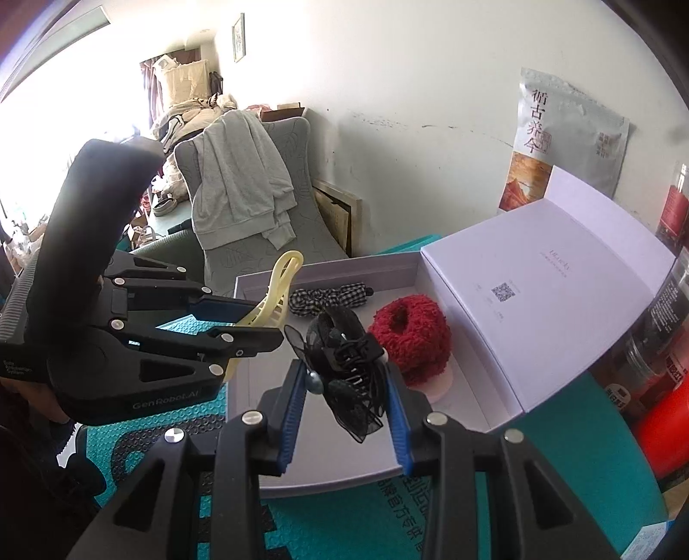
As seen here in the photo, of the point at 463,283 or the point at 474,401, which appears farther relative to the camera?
the point at 463,283

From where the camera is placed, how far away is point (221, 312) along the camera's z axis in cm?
16.3

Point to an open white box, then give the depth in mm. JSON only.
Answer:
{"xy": [327, 269], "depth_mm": 308}

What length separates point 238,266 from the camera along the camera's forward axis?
2.706 ft

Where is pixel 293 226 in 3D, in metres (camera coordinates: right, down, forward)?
(-0.170, -0.245, 0.891)

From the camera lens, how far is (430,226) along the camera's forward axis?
0.628 m

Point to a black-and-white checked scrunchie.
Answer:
(327, 298)

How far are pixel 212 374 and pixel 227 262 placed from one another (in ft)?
2.593

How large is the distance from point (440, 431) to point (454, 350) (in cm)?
21.7

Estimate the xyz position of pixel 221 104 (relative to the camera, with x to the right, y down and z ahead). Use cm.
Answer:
(-104.1, -166.3, 166.2)

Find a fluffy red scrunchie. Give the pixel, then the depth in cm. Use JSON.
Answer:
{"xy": [411, 340], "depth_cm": 20.1}

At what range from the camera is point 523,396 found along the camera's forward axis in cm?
16.3

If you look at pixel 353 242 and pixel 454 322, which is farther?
pixel 353 242

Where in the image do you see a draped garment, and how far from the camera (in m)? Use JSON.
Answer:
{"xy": [241, 181], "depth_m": 0.745}

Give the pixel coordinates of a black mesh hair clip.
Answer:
(345,366)

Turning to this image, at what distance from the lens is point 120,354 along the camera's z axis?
7.6 centimetres

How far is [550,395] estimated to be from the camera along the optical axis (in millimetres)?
151

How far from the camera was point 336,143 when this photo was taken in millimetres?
821

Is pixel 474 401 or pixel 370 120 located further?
pixel 370 120

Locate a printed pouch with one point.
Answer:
(556, 142)

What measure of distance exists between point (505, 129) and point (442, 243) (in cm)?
29.5

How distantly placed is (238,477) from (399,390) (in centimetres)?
6.6

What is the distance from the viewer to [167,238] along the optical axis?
2.580 feet
